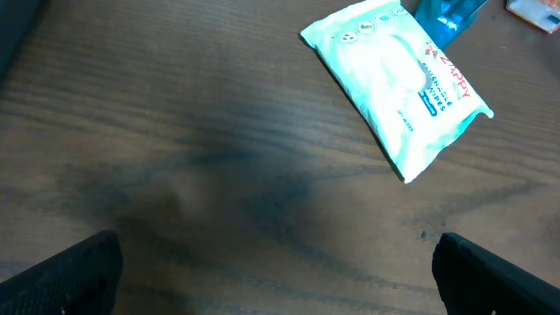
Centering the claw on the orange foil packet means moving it 9.6 inches right and 2.1 inches up.
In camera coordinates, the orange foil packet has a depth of 11.6 inches.
